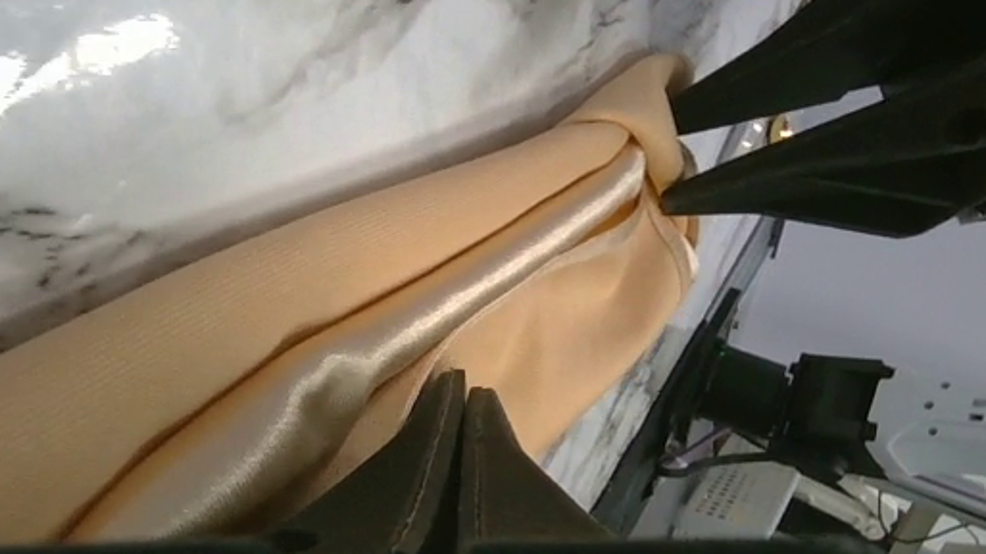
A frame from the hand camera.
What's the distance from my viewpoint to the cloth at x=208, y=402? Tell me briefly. Maybe 4 inches.
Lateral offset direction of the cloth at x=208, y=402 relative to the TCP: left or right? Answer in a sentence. That's left.
